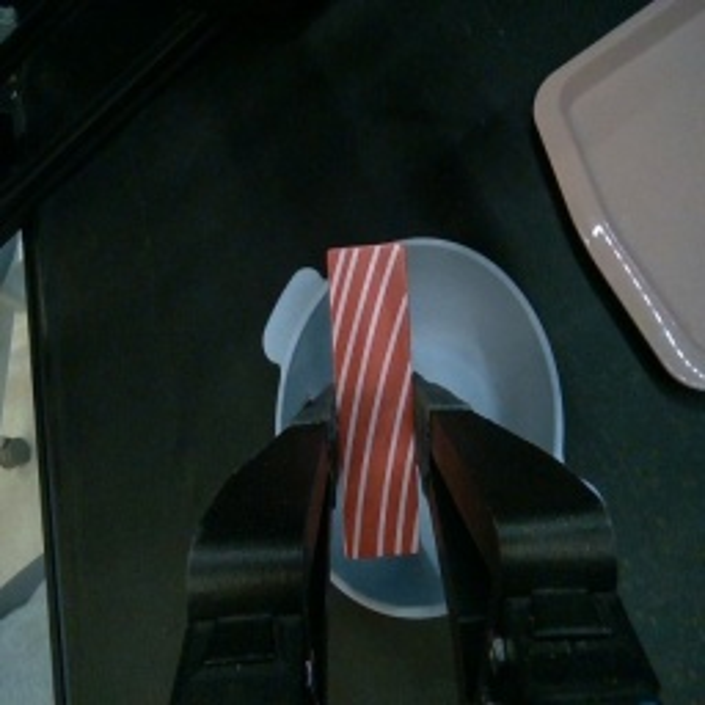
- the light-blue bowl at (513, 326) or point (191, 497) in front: The light-blue bowl at (513, 326)
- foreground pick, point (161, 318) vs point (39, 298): Point (161, 318)
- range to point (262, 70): 339 millimetres
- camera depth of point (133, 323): 311 millimetres
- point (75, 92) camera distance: 406 millimetres
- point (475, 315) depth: 205 millimetres
